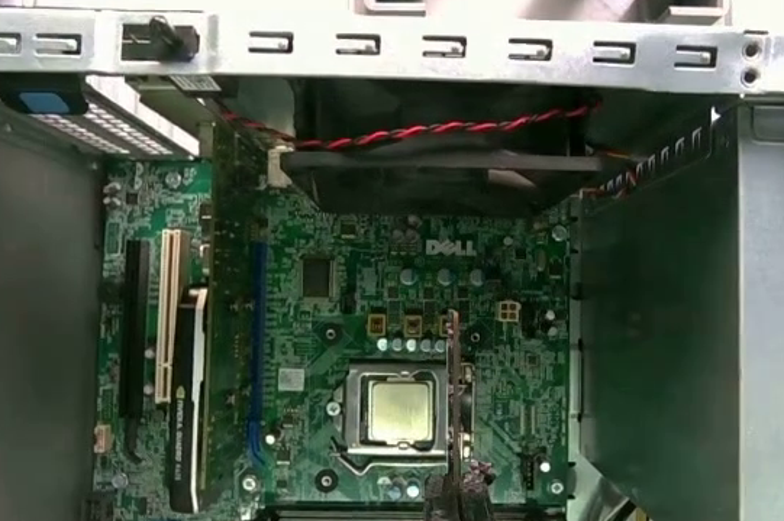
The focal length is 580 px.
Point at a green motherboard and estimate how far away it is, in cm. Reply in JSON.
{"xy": [323, 416], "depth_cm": 29.8}
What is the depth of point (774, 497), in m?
0.16
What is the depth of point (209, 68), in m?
0.15
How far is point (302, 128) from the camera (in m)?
0.17
